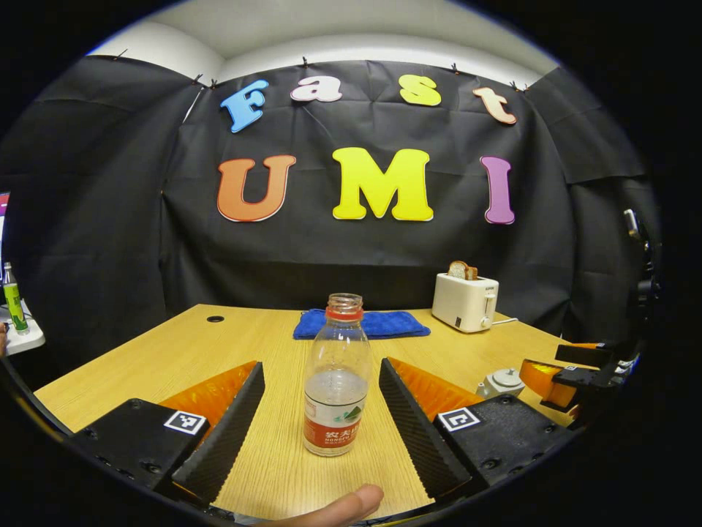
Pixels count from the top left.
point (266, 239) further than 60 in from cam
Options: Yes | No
No
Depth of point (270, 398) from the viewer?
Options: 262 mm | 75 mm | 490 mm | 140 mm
262 mm
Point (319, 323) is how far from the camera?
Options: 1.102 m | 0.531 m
0.531 m
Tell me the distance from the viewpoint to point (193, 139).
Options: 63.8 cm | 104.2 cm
63.8 cm
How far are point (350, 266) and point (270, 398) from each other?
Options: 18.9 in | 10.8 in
18.9 in
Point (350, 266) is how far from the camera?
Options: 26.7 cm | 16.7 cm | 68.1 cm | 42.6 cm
68.1 cm
